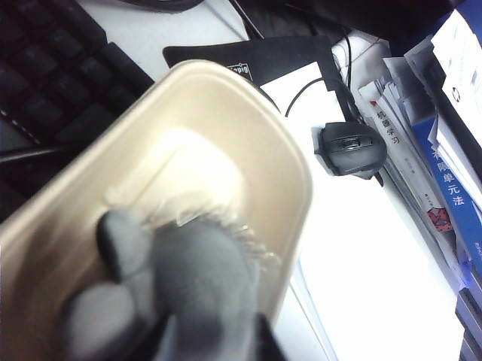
**For the gripper to line up with the keyboard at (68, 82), what vertical move in the gripper's own frame is needed? A rough figure will do.**
Up: 39 millimeters

**Is the gripper going to be short of the keyboard even after moving 200 millimeters in the direction it points?**
Nope

**Relative to where the hand is now, is the keyboard left or right?**
Left

